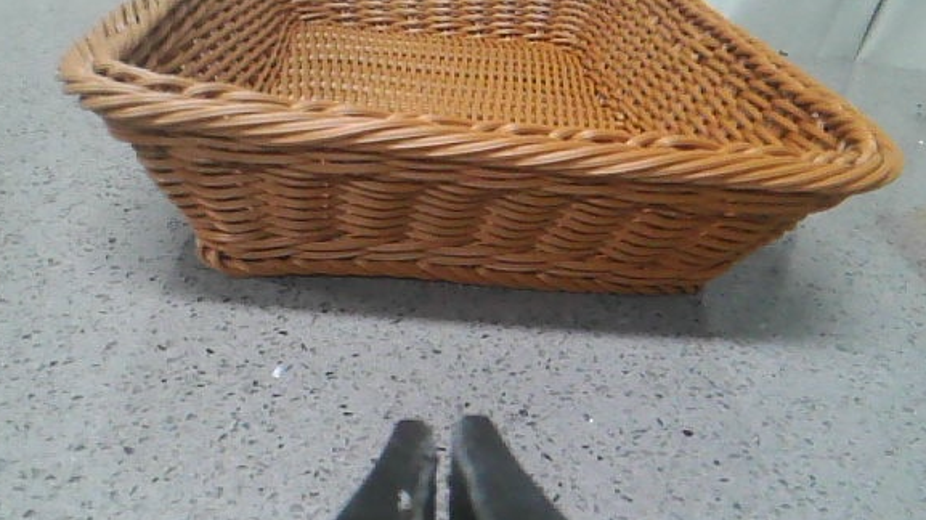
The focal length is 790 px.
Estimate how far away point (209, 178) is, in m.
0.221
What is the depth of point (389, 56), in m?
0.441
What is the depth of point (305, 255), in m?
0.251
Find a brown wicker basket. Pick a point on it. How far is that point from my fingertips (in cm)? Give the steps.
Where the fingertips would meet: pixel (439, 512), depth ≈ 11.6 cm
Brown wicker basket: pixel (475, 214), depth ≈ 23.5 cm
Ahead = object depth - fingertip depth = 23.5 - 11.6 = 11.9 cm
Right of the fingertips ≈ 1.0 cm
Down from the fingertips ≈ -5.5 cm
Distance = sqrt(ahead^2 + right^2 + down^2) = sqrt(11.9^2 + 1.0^2 + (-5.5)^2) = 13.1 cm
